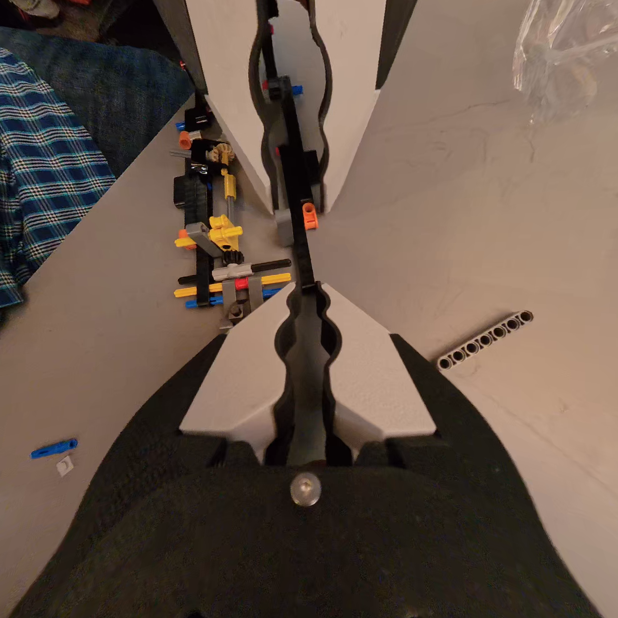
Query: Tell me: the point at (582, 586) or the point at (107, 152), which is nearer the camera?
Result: The point at (582, 586) is closer to the camera.
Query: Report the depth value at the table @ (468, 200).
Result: That's 15.8 cm.
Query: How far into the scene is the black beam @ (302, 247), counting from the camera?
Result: 15.8 cm, roughly.
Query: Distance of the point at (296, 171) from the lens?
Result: 16.8 cm from the camera.
